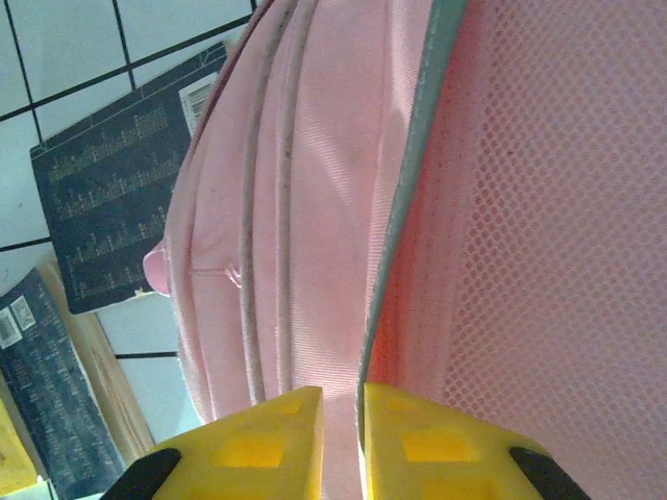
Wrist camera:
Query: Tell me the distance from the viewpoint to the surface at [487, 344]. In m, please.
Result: 0.088 m
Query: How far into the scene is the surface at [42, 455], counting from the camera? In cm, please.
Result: 35.3 cm
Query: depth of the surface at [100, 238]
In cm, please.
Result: 28.8 cm
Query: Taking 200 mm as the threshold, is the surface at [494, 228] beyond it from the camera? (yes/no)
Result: no
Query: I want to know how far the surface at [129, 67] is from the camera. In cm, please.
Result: 27.2 cm
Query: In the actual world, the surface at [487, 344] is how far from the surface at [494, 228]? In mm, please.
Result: 25 mm
